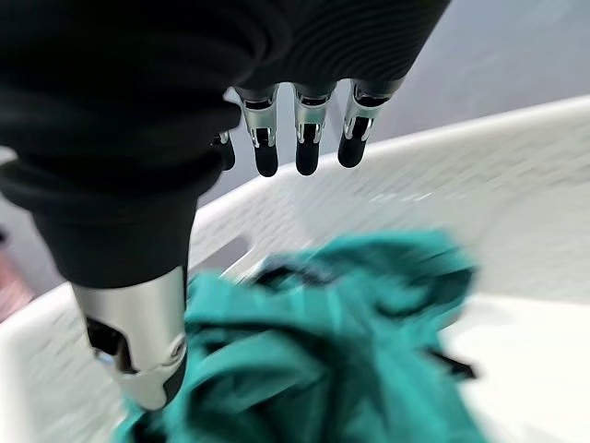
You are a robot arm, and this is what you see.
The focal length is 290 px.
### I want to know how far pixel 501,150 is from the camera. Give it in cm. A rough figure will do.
About 21 centimetres

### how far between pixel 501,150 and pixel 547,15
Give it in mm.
About 282 millimetres

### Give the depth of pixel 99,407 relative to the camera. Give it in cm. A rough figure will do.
About 17 centimetres

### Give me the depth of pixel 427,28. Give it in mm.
About 72 millimetres

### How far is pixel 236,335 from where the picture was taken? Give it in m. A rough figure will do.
About 0.14 metres

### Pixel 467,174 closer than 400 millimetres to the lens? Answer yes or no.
Yes

